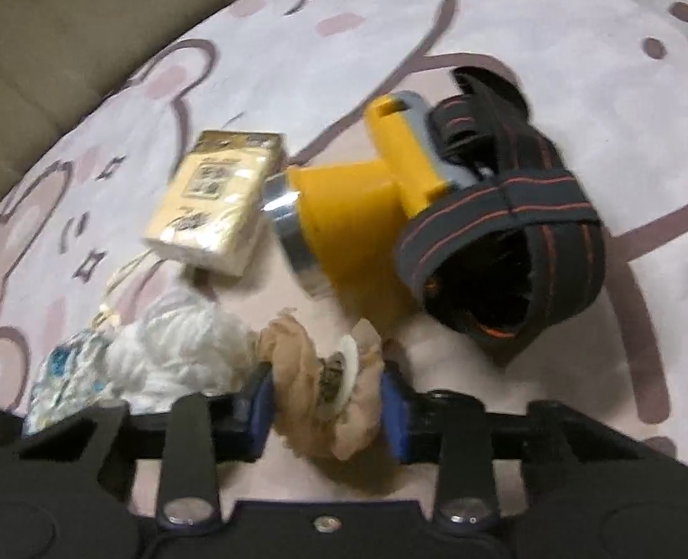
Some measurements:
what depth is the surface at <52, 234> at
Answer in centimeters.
36.1 centimeters
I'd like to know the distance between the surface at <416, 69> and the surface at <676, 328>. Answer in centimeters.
18.9 centimeters
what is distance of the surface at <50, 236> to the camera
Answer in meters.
0.361 meters
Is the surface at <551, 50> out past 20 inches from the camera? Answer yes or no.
no
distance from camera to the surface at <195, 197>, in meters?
0.225 meters
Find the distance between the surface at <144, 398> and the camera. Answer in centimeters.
17.4 centimeters
